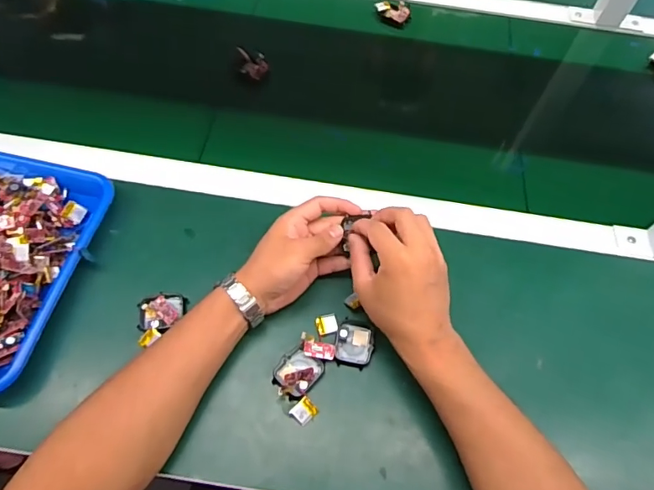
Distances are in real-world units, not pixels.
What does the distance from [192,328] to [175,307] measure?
0.066m

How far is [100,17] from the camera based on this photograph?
1.176 m

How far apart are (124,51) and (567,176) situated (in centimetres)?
114.8

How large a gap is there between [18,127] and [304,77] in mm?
1152

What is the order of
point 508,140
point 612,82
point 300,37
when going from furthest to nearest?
point 300,37 → point 508,140 → point 612,82

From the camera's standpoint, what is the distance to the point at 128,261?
1.659ft

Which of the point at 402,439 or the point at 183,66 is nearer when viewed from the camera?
the point at 402,439

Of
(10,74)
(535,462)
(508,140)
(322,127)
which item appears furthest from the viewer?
(10,74)

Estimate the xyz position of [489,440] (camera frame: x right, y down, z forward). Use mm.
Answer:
(129, 156, 372)

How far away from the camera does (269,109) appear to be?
4.530 feet

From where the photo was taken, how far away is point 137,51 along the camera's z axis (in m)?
1.281

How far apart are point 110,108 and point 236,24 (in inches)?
33.09

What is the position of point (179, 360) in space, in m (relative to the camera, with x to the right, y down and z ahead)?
(-0.126, 0.098, 0.398)

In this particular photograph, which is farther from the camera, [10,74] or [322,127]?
[10,74]

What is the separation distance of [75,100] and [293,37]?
3.202 ft

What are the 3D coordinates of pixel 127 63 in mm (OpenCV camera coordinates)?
(-556, -505, 1302)

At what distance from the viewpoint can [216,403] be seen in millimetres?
436

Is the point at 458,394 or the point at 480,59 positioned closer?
the point at 458,394

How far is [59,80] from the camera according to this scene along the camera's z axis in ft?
5.291

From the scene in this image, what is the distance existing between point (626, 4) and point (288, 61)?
85.8 centimetres

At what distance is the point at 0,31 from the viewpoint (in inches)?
60.68

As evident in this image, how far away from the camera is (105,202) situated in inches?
19.77

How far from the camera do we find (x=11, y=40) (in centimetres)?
154.4
